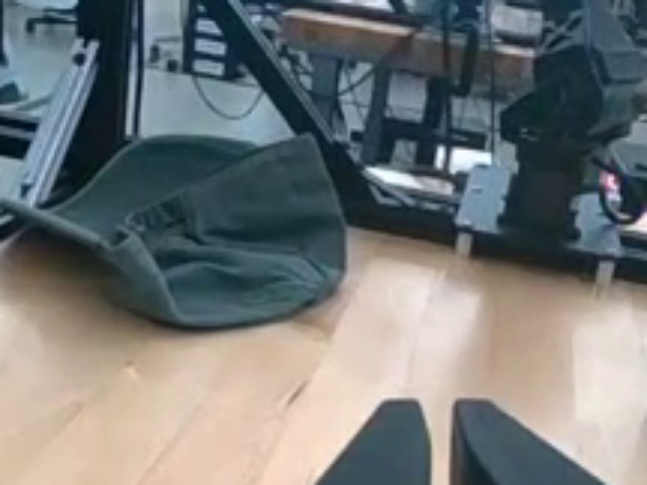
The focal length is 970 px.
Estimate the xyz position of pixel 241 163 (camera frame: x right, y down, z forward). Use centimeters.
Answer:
(-5.8, -5.6, 69.8)

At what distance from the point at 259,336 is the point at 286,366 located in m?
0.039

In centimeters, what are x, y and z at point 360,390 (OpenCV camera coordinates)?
(2.1, 8.4, 54.6)

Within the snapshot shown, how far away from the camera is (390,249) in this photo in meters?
0.794

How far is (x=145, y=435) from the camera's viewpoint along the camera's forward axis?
467 mm

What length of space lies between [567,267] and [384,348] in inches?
9.88

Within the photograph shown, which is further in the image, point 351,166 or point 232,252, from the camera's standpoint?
point 351,166

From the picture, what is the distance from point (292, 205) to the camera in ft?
2.312

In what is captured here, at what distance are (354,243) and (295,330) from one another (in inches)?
7.82

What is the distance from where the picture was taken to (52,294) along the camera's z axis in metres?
0.610

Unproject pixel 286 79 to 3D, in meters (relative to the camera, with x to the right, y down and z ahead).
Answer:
(-0.032, -0.139, 0.844)

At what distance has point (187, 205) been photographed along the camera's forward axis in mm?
685

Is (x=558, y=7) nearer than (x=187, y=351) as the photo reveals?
No

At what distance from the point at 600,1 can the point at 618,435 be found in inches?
13.52

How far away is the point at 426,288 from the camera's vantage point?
71.9cm

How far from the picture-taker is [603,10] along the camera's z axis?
0.727 m

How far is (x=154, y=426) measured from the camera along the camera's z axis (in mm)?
474

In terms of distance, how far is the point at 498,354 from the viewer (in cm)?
62.2

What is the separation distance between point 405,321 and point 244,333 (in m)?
0.117

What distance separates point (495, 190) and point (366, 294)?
220 millimetres
